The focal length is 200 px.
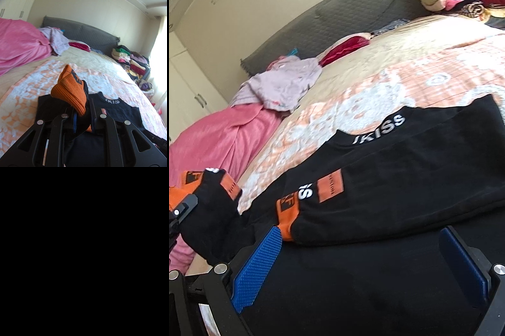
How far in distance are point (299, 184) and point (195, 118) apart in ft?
8.46

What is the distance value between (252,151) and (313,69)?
95.9 centimetres

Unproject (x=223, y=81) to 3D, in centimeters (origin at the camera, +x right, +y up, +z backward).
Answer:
(-167.6, 124.5, -229.2)

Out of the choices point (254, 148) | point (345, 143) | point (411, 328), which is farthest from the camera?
point (254, 148)

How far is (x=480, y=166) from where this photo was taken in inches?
6.48

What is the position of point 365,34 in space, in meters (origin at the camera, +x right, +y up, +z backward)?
(0.202, 1.102, -1.332)

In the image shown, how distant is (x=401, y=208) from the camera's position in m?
0.19

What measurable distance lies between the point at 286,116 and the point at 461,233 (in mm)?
851

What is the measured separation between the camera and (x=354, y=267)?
0.563 feet

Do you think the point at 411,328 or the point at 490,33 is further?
the point at 490,33

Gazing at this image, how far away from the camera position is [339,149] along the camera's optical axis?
0.33 meters

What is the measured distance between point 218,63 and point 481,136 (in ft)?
9.95

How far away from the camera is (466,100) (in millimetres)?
259

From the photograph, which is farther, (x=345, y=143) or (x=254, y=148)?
(x=254, y=148)

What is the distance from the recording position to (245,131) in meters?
0.71

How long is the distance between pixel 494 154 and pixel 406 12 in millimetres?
1929

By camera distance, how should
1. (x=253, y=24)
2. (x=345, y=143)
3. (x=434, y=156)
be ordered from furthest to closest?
(x=253, y=24), (x=345, y=143), (x=434, y=156)

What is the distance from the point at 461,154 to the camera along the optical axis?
190 millimetres

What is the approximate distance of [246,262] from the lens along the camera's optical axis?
0.08 m

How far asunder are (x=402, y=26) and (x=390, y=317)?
1.75 metres

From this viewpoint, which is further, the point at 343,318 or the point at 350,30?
the point at 350,30

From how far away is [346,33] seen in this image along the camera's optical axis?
5.272ft

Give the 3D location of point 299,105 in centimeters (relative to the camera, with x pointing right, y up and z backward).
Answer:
(-17.6, 28.7, -86.6)
